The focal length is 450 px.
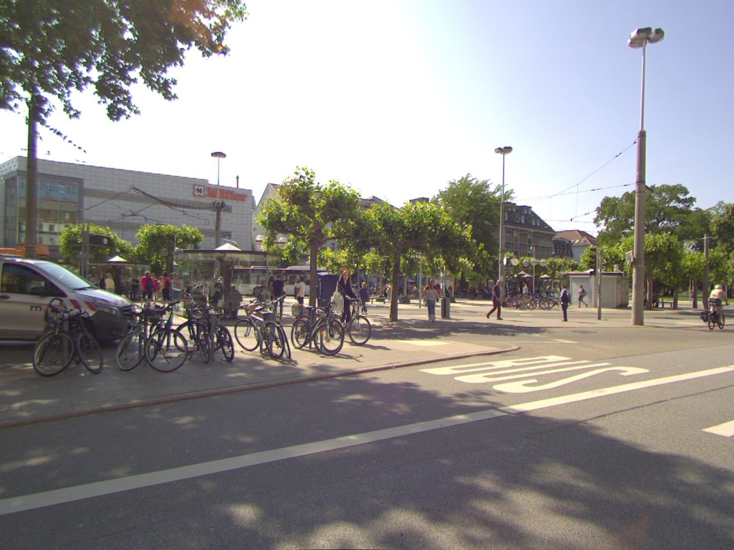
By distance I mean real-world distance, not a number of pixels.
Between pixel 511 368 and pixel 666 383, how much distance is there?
2302mm

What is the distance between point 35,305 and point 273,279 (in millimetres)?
10408

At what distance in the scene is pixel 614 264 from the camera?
38.1 m

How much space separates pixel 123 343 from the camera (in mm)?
7726

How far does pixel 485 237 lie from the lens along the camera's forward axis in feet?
187

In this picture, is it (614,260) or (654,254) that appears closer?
(654,254)

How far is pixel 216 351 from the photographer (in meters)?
8.99

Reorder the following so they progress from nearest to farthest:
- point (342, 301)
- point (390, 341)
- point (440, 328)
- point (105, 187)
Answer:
point (390, 341), point (342, 301), point (440, 328), point (105, 187)

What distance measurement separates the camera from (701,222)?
7954 centimetres

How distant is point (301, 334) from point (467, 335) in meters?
5.37

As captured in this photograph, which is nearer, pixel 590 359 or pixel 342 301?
pixel 590 359

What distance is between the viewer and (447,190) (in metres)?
61.5

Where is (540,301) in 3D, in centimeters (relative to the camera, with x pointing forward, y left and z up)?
(3395, -1273, -192)

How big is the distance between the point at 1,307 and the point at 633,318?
22.2m

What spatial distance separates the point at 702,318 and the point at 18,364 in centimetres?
2260

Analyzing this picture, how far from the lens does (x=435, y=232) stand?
62.5 ft

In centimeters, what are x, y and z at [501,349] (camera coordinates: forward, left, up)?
(1074, -314, -169)

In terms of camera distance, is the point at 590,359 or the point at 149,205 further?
the point at 149,205

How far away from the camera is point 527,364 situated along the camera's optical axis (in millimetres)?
8801

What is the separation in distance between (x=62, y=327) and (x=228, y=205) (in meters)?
63.1

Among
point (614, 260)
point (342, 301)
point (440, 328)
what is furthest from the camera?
point (614, 260)

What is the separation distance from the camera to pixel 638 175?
20.4 m

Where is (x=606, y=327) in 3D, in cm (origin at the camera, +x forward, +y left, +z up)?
(1701, -879, -186)
